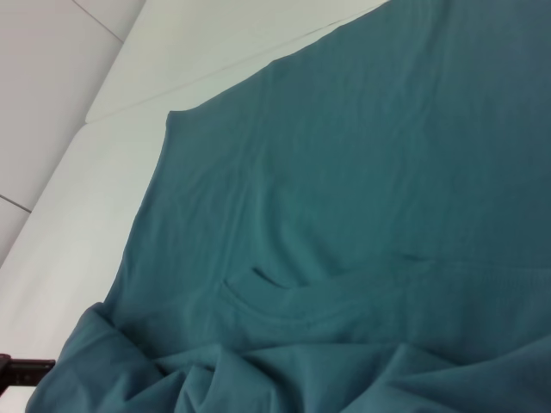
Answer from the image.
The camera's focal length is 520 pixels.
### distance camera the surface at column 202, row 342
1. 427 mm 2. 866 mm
1. 427 mm

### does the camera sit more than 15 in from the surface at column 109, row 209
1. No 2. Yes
2. Yes

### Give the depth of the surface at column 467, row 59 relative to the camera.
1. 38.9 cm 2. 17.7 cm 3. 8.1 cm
1. 38.9 cm

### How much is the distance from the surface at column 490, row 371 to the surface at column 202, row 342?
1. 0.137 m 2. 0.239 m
2. 0.239 m

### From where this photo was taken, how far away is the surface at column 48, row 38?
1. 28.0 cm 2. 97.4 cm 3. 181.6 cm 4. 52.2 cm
2. 97.4 cm

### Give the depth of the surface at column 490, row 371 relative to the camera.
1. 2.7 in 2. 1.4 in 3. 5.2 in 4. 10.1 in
4. 10.1 in

